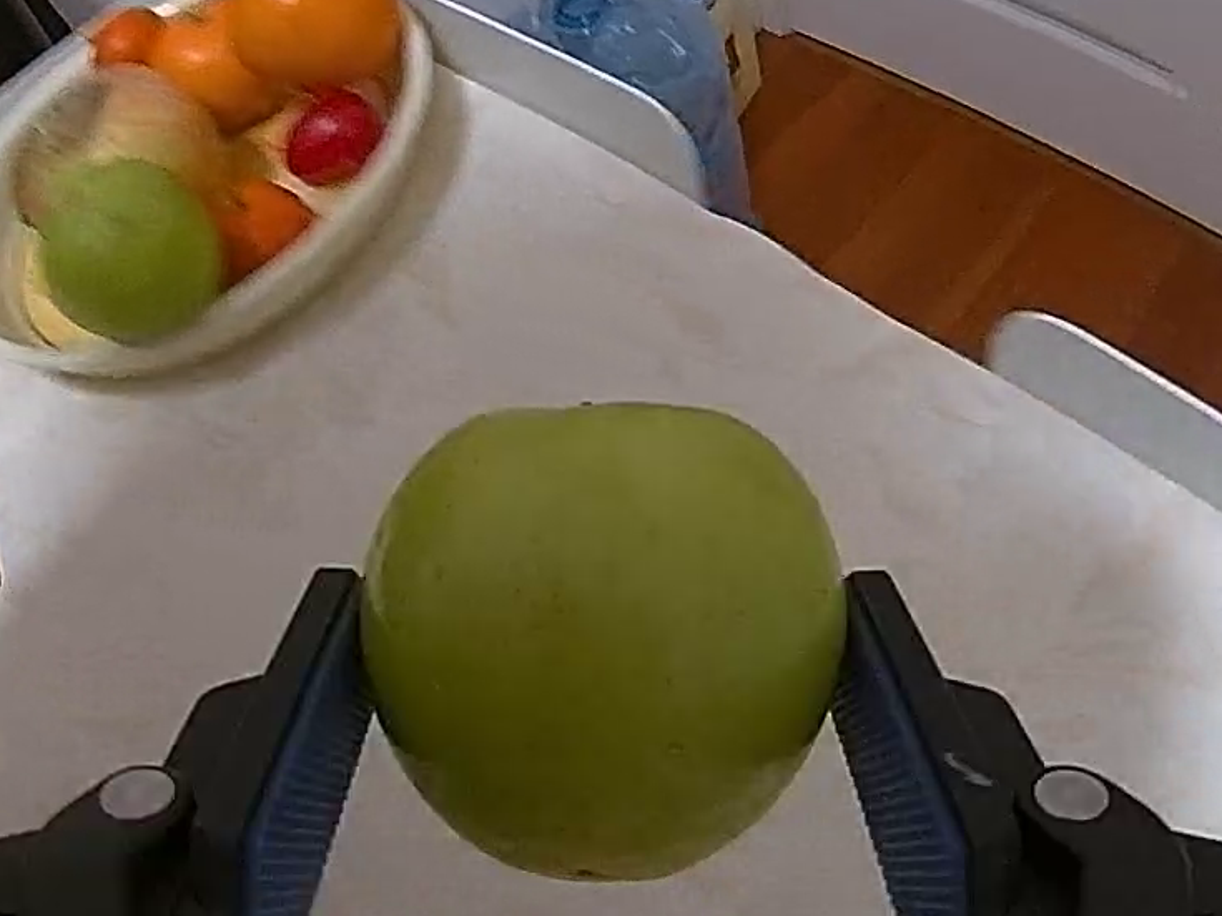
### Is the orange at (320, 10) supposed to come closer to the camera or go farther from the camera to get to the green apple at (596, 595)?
closer

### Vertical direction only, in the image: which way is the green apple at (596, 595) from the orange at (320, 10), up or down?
down

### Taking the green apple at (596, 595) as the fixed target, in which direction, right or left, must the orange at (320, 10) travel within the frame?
right

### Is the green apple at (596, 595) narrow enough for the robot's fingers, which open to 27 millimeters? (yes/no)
no

